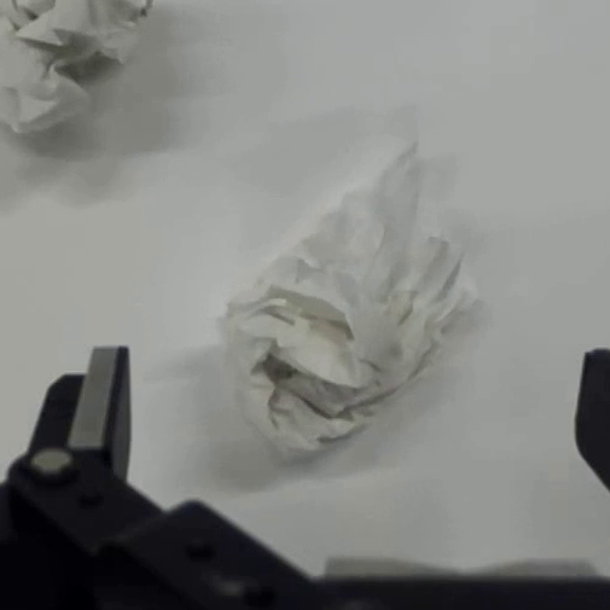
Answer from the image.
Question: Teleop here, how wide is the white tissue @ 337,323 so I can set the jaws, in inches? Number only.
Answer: 1.7

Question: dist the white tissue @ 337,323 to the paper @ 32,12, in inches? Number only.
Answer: 3.5

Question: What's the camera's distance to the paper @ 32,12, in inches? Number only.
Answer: 6.6

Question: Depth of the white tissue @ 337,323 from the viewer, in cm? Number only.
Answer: 17.7

